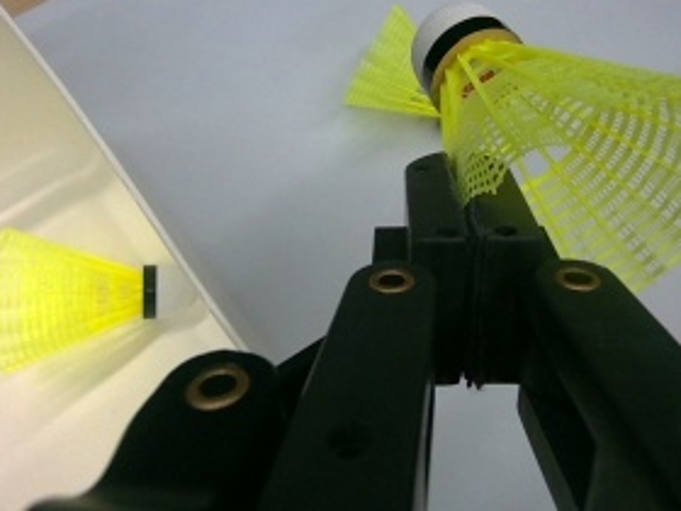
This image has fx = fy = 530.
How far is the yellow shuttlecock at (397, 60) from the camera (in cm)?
29.5
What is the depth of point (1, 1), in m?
0.355
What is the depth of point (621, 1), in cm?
38.6
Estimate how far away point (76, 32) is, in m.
0.338
